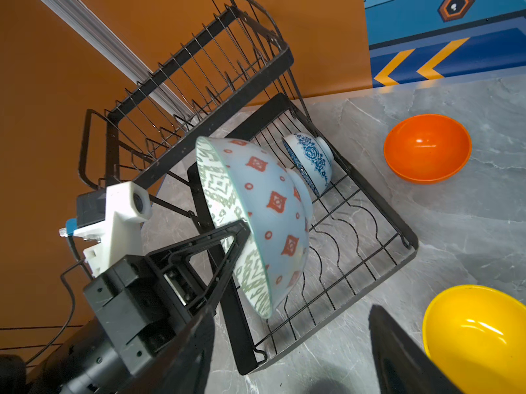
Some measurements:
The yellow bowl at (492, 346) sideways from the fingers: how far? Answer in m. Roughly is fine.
It comes to 0.23 m to the right.

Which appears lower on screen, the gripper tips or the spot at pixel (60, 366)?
The spot at pixel (60, 366) is lower in the image.

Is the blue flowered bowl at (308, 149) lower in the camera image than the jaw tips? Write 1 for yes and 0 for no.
0.

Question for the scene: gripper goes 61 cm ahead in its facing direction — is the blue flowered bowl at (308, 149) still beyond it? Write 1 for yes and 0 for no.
0

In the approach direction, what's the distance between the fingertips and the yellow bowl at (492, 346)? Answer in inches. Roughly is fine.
3 in from the fingertips.

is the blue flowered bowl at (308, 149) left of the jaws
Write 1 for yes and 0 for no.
0

